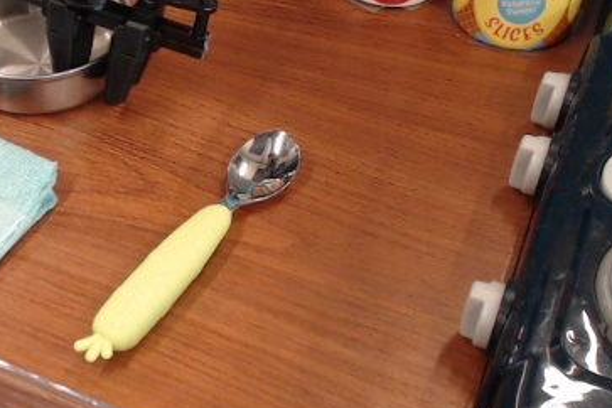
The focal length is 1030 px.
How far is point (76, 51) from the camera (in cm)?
51.1
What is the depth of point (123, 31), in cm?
47.7
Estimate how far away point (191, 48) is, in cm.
48.2
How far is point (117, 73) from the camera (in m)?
0.494
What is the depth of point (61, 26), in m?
0.486
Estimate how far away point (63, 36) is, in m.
0.490
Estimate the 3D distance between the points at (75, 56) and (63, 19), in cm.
3.1
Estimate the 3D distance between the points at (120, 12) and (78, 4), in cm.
2.1
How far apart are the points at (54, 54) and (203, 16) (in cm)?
7.8
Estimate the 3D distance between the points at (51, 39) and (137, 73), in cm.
4.5
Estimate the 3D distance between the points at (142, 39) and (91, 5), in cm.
3.1
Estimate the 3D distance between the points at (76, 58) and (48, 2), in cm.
4.2
